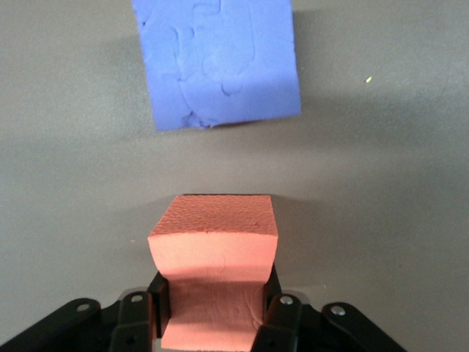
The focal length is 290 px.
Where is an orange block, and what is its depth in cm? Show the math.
Location: (212, 242)
Edge pixels: (161, 273), (270, 273)
Span in pixels = 270 - 161 = 109 px
Physical span: about 5.0 cm
Distance = focal length * physical span / span in pixels = 290 * 5.0 / 109 = 13.3 cm
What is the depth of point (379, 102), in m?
0.168
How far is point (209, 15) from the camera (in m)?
0.108
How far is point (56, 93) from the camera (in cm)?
17.9
